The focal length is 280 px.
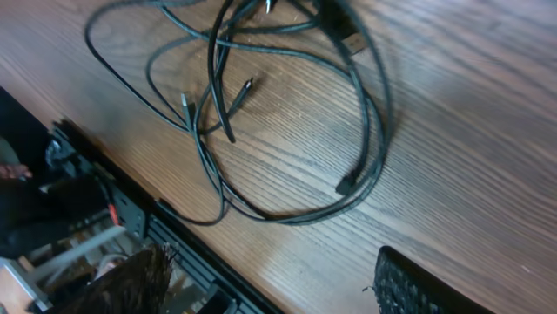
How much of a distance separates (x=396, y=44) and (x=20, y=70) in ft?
2.081

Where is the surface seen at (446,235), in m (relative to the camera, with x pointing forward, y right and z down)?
(0.215, 0.131, 0.061)

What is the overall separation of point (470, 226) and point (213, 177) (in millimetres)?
251

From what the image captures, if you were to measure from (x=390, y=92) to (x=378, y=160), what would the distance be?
0.052m

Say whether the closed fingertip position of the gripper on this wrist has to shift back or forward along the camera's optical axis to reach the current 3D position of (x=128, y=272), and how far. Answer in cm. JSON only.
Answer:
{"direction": "back", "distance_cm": 2.4}

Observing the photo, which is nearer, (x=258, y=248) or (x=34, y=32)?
(x=258, y=248)

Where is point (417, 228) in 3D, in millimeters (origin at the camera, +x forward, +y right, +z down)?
(225, 113, 59)

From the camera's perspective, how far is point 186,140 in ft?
1.098

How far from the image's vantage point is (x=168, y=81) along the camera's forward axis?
316 millimetres

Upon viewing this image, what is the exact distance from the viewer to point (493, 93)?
0.172 metres

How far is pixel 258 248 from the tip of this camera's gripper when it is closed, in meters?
0.250

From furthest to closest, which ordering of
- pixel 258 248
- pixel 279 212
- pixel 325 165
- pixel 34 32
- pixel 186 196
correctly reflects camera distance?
1. pixel 34 32
2. pixel 186 196
3. pixel 258 248
4. pixel 279 212
5. pixel 325 165

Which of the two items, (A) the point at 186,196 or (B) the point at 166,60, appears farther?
(A) the point at 186,196

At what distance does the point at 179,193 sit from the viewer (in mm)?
378

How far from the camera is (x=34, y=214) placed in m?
0.326

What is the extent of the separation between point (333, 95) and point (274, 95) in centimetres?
5.5

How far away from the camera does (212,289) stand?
36.0 centimetres

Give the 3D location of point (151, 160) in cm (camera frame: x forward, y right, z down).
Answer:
(38.6, -17.0, 0.7)

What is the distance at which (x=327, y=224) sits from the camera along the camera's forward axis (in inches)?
10.60

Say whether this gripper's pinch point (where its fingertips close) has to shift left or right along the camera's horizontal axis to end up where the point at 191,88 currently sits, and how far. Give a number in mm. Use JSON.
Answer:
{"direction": "left", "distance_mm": 91}

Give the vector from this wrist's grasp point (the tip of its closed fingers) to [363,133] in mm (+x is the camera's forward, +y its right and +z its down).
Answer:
(125, 68, -52)

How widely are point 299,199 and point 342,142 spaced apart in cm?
7.5

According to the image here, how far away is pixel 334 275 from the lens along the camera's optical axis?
0.286m

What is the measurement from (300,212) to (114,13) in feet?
1.018

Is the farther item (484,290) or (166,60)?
(166,60)

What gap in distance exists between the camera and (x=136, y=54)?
1.082 ft

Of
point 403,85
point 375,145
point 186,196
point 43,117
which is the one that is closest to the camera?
point 403,85
